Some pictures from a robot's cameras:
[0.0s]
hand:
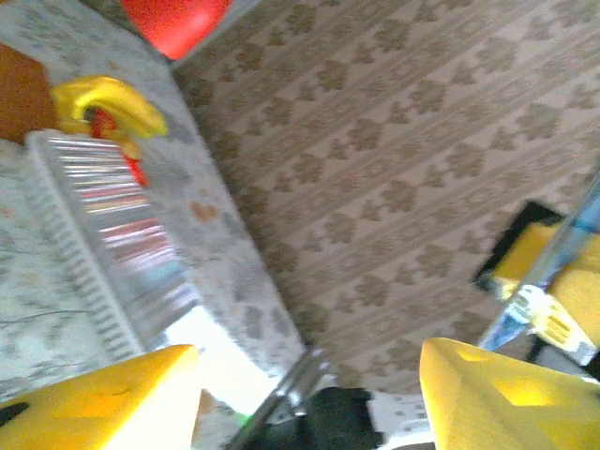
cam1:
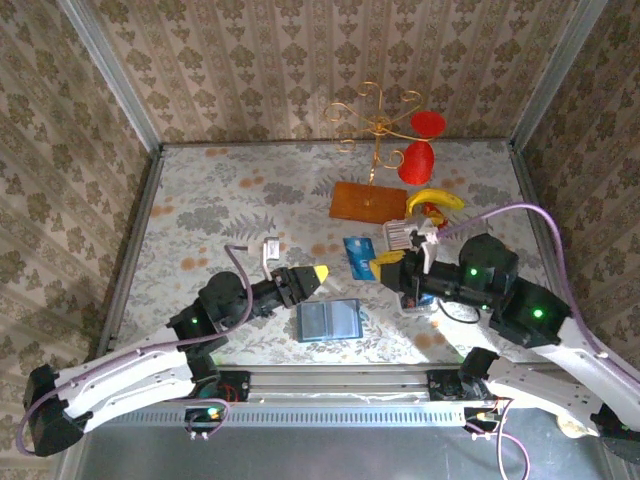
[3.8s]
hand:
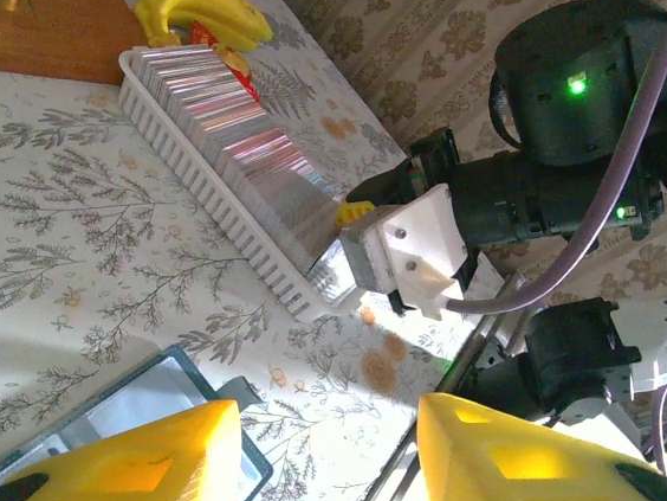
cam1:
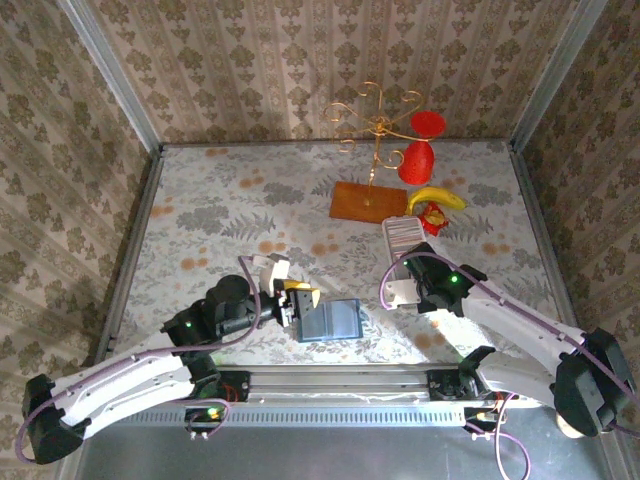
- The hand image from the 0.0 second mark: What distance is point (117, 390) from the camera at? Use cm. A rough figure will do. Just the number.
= 7
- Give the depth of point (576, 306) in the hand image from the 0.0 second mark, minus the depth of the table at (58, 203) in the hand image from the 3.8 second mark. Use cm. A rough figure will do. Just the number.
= -15
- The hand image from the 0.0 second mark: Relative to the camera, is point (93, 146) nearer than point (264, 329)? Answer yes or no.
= yes
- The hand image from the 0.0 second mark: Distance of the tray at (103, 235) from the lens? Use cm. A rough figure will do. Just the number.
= 33
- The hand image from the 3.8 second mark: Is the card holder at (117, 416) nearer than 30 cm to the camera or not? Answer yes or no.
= yes
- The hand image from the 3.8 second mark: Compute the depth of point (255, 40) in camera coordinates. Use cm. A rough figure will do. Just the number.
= 54
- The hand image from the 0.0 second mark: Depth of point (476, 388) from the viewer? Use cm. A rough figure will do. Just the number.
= 7
